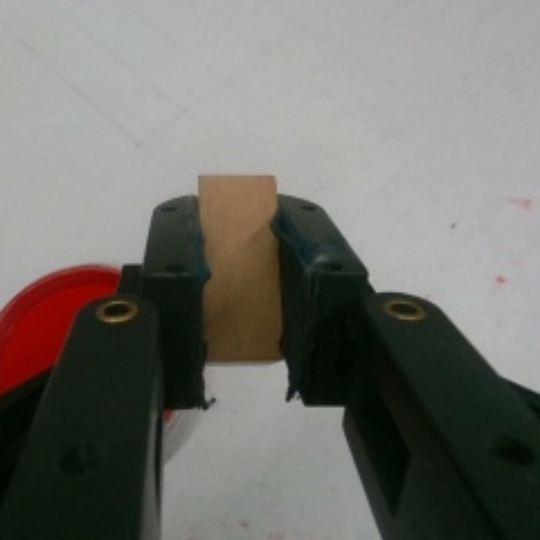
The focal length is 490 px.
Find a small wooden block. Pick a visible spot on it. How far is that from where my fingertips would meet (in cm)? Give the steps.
Where the fingertips would meet: at (231, 249), depth ≈ 10.8 cm
Small wooden block: at (239, 264), depth ≈ 10.3 cm
Forward = object depth - fingertip depth = 10.3 - 10.8 = -0.5 cm
Right of the fingertips ≈ 0.2 cm
Down from the fingertips ≈ 0.3 cm
Distance = sqrt(forward^2 + right^2 + down^2) = sqrt((-0.5)^2 + 0.2^2 + 0.3^2) = 0.6 cm
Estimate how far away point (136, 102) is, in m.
0.249
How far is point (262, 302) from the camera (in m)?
0.102
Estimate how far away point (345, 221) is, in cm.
21.9
